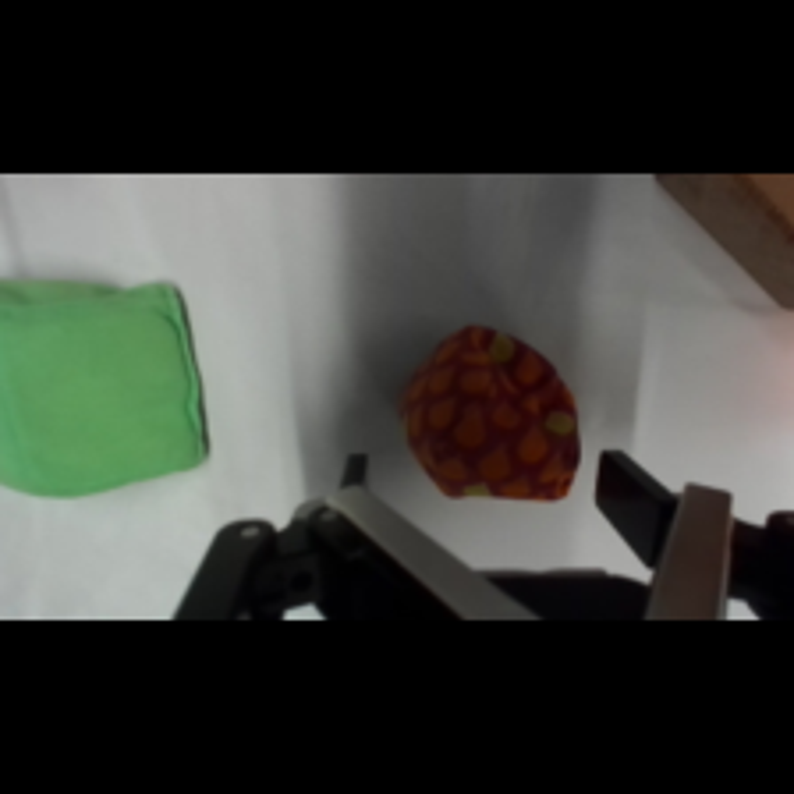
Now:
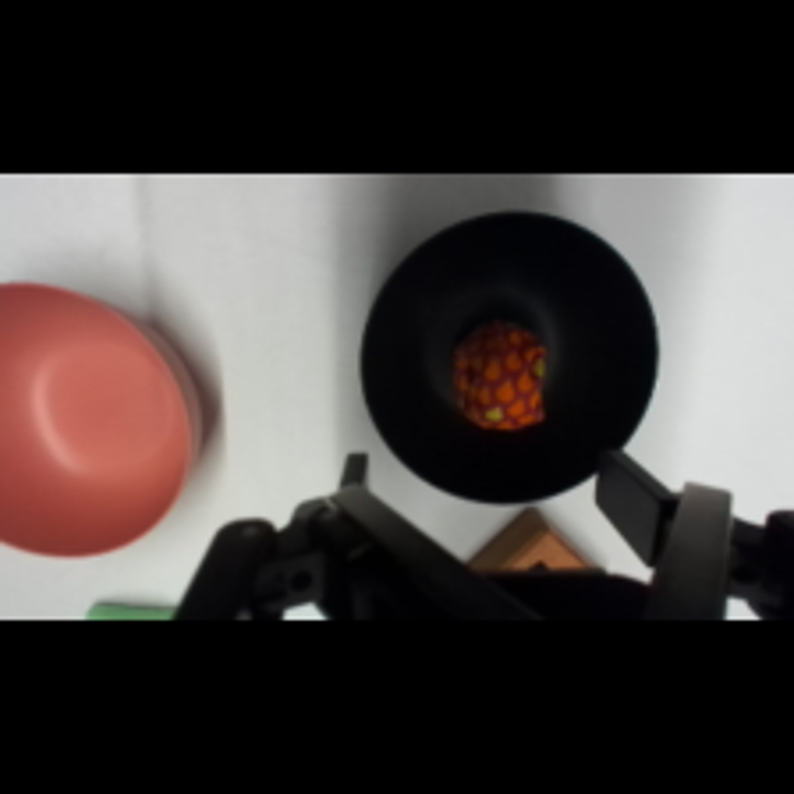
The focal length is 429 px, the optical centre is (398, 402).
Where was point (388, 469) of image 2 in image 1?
out of view
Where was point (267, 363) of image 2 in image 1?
out of view
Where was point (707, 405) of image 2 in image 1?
out of view
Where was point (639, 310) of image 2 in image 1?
out of view
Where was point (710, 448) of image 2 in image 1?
out of view
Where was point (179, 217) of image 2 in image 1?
out of view
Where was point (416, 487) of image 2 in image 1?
out of view
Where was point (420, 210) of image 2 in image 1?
out of view
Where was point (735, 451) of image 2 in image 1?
out of view
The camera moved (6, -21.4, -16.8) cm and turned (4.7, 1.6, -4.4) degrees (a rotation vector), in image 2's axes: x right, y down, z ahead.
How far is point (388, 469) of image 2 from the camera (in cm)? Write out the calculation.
Match in image 1: out of view, so can't triangulate
Depth ~ 33.4 cm
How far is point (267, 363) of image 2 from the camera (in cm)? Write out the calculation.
Match in image 1: out of view, so can't triangulate
Depth ~ 31.8 cm
